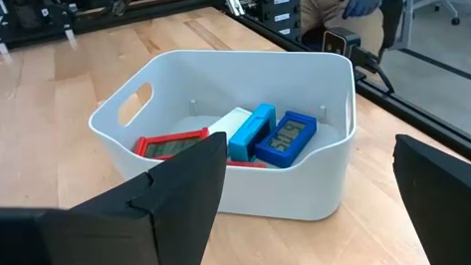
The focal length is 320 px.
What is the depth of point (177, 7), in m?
0.74
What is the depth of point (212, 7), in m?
0.77
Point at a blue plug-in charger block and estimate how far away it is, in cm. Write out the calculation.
Location: (259, 126)
Endpoints: (234, 160), (271, 105)
Size in pixels = sqrt((271 - 234)**2 + (160 - 105)**2) = 66 px
Actual size ~ 6.5 cm
Distance = focal length * actual size / size in pixels = 320 * 6.5 / 66 = 31.5 cm
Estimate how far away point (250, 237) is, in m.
0.24
